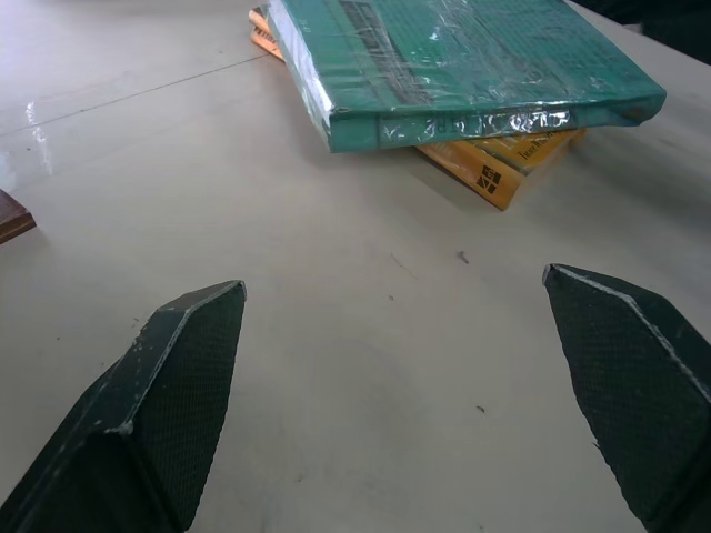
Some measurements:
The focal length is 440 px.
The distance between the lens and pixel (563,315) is 0.095m.
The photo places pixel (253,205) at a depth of 0.227m.
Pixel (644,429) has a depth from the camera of 0.068m.
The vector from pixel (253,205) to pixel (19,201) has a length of 0.107m.
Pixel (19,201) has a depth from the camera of 0.201m.
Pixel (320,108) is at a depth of 0.214m.
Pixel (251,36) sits 0.355m from the camera.
